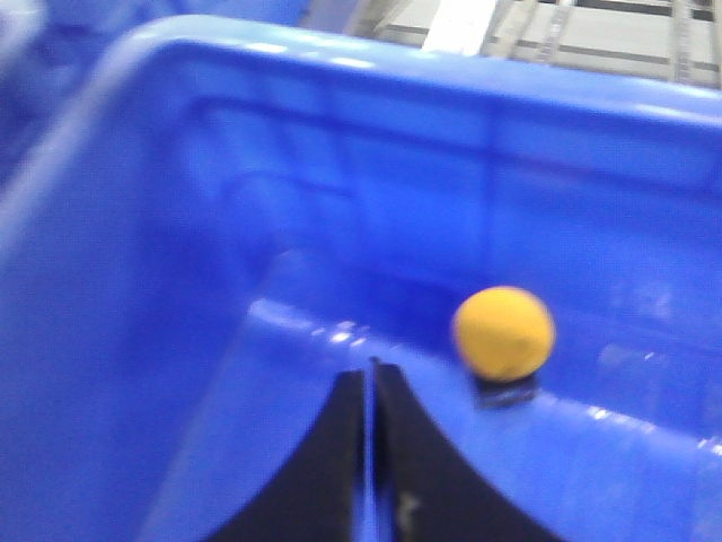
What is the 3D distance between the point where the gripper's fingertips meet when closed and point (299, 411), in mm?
169

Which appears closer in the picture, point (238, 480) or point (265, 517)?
point (265, 517)

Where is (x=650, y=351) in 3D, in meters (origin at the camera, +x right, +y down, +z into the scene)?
(0.138, 0.045, 0.271)

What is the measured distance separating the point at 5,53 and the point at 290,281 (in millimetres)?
168

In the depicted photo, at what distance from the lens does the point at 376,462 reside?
4.09 inches

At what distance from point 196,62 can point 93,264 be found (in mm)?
86

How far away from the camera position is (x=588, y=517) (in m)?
0.24

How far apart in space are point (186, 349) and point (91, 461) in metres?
0.06

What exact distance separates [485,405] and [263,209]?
0.497 ft

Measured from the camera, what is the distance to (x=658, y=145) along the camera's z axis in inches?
6.68

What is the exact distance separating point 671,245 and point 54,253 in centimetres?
21.7

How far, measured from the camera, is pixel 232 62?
0.21 metres

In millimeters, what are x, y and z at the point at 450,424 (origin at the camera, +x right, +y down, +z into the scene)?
(40, 78, 263)

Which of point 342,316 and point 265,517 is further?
point 342,316

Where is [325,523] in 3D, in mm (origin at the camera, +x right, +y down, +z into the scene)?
(-5, 31, 65)

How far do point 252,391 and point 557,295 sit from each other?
0.529 ft

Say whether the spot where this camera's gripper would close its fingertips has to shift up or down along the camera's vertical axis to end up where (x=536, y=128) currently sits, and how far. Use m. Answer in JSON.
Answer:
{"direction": "up", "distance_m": 0.075}

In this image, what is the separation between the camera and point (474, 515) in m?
0.07

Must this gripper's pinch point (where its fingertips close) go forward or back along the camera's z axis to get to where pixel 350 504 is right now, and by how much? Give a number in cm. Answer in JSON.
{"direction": "back", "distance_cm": 4.8}

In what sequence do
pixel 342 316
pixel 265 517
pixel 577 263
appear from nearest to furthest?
pixel 265 517 → pixel 577 263 → pixel 342 316

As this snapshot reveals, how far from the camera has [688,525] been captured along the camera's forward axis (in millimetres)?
231

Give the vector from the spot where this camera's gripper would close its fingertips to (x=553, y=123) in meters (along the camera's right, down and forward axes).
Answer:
(0.059, -0.075, 0.060)

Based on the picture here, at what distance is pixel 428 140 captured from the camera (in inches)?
8.15

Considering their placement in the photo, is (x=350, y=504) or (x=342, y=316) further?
(x=342, y=316)

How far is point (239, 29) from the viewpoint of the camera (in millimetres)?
207

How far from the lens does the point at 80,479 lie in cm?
21.6

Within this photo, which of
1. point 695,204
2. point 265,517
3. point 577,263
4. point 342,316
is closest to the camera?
point 265,517
